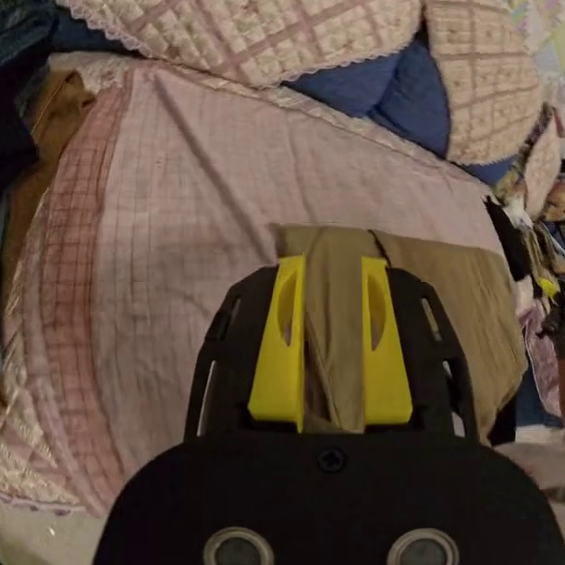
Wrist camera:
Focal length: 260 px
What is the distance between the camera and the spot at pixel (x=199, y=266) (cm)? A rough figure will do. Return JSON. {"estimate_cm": 62}
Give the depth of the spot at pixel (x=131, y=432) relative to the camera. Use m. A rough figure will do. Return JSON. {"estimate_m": 0.44}
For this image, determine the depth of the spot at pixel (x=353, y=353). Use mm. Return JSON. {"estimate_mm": 654}
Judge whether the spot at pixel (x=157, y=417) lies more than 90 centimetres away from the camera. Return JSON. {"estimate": false}
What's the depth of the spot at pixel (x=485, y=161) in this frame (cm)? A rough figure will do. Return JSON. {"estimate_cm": 170}
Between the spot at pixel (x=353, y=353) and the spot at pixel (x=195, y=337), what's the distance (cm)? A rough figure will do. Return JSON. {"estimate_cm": 39}
